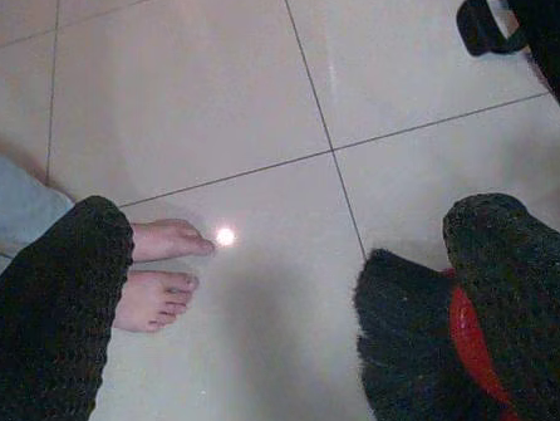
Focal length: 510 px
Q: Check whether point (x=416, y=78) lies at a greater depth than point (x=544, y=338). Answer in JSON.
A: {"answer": true}
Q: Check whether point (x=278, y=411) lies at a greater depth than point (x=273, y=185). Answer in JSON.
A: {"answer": false}
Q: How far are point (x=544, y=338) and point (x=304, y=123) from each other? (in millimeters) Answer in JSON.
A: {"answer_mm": 866}
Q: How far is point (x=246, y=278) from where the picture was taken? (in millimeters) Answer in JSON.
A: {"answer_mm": 823}
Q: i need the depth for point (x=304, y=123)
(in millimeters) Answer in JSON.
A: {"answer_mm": 922}
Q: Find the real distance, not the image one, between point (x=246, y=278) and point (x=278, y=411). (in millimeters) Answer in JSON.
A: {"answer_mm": 201}
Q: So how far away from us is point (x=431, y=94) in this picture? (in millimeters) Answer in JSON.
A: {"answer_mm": 900}
